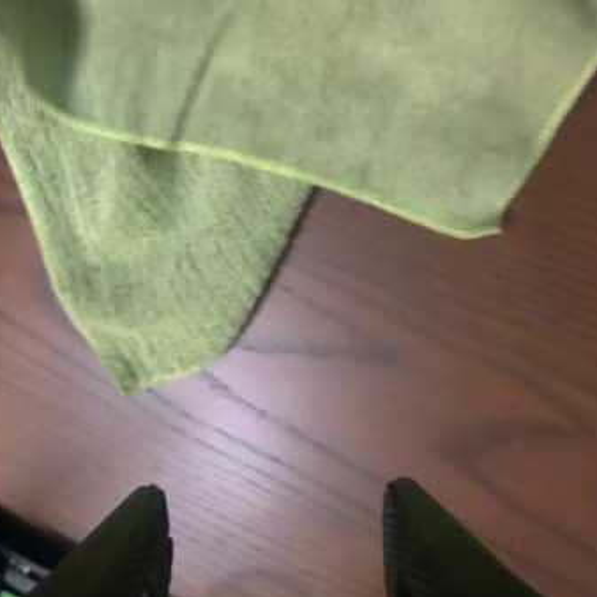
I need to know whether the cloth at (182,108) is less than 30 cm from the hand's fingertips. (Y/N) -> Y
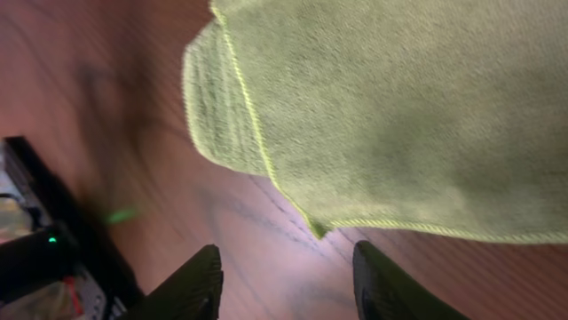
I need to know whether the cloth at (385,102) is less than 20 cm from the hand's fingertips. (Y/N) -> Y
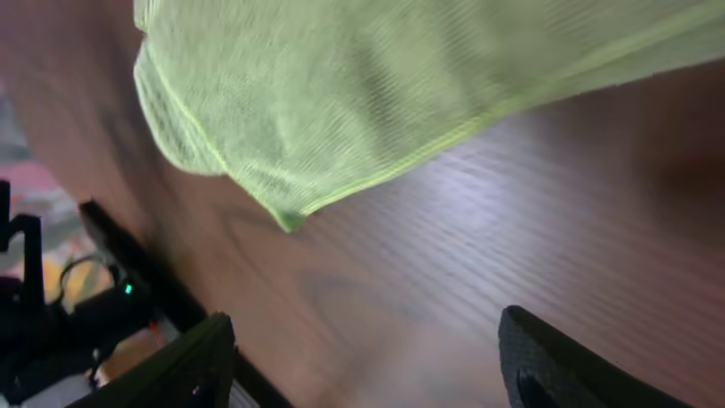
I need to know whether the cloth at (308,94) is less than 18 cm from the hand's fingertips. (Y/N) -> Y
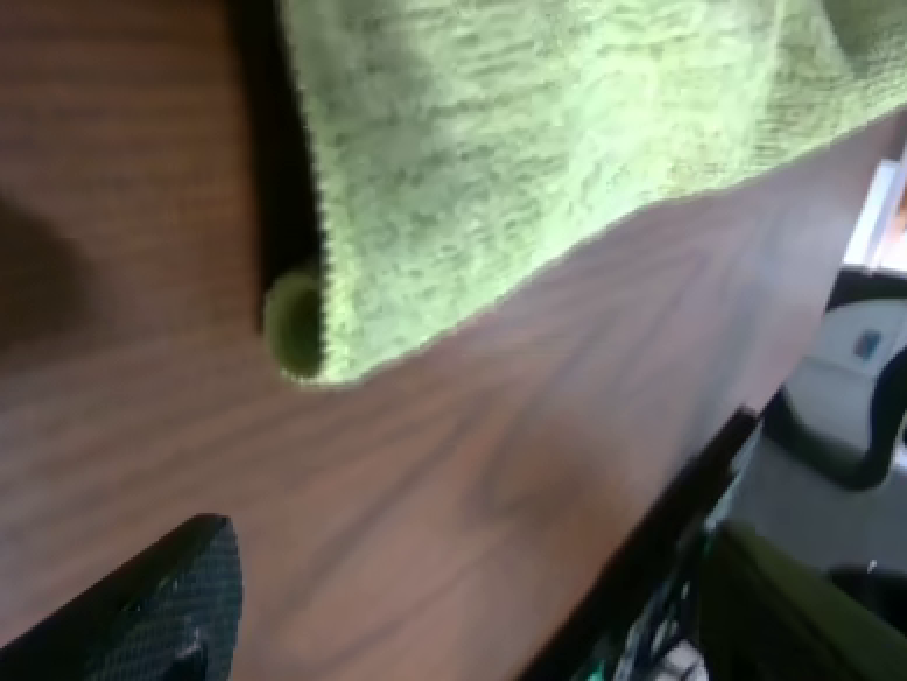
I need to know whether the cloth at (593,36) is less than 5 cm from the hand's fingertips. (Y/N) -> N
